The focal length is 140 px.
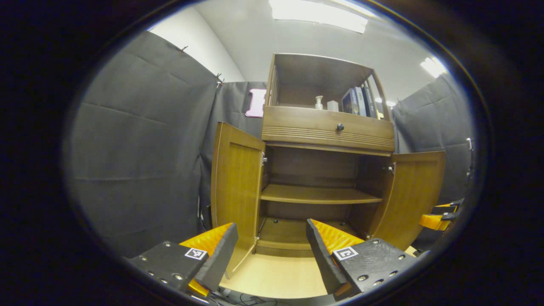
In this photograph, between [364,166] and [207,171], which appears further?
[207,171]

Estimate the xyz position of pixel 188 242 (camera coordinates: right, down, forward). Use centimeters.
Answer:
(-7.8, 9.3, 8.3)

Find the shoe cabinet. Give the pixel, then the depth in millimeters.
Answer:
[327, 131], 336 millimeters

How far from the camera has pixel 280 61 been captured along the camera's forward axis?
0.49 m

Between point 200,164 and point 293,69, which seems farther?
point 200,164

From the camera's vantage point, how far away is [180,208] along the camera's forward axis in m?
0.84

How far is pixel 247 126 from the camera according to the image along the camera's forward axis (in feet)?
3.19

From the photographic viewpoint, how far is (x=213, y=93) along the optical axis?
1.03m

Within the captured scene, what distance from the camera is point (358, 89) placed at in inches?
17.65

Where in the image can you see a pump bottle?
(318, 102)

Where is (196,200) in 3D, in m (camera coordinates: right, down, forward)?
(-0.600, 0.416, 0.921)

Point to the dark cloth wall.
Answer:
(140,161)

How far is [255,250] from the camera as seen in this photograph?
34.6 cm

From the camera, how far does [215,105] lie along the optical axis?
101.6cm

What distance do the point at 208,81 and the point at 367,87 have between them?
1342mm

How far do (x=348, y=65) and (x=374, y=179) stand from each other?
59.1 centimetres

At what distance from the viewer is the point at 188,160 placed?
94.1cm

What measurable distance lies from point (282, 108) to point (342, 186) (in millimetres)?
573

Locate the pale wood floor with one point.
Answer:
(276,276)

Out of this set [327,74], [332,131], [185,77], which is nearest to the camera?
[332,131]

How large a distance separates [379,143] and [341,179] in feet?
1.31
